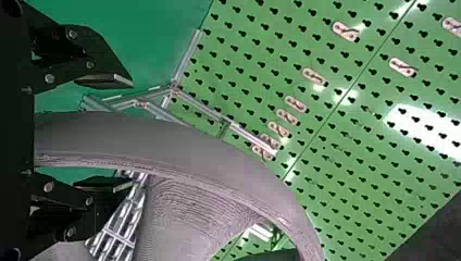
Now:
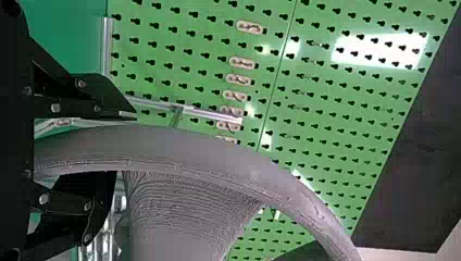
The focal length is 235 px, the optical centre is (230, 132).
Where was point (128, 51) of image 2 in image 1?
[205, 61]
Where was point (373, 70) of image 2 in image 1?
[417, 153]
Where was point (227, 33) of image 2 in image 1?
[292, 74]
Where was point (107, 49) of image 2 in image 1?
[189, 54]
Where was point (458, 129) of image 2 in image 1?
out of view
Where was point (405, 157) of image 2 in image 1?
[423, 249]
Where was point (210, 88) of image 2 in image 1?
[259, 115]
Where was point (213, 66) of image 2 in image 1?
[269, 98]
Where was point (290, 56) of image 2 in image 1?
[341, 113]
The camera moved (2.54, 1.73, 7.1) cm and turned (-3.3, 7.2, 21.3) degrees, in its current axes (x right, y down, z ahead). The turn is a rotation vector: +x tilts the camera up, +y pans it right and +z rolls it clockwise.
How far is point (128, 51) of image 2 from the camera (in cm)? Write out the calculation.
In image 1: (205, 61)
Lens distortion: small
Corrected for the turn = (205, 61) rotated by (3.3, -7.2, -21.3) degrees = (146, 64)
Parallax in x = 146 - 128 = 18 px
Pixels from centre = 146 - 230 = -84 px
Depth = (focal length * move right - pixels from centre * move ahead) / parallax = (235 * 2.54 - (-84) * 7.1) / 18 = (596.9 - (-596.4)) / 18 = 1193.3 / 18 = 66.3 cm
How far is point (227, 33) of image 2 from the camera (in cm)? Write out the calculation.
In image 1: (292, 74)
Lens distortion: small
Corrected for the turn = (292, 74) rotated by (3.3, -7.2, -21.3) degrees = (235, 48)
Parallax in y = 48 - 33 = 15 px
Pixels from centre = 48 - 132 = -84 px
Depth = (focal length * move down - pixels from centre * move ahead) / parallax = (235 * 1.73 - (-84) * 7.1) / 15 = (406.55 - (-596.4)) / 15 = 1002.95 / 15 = 66.9 cm
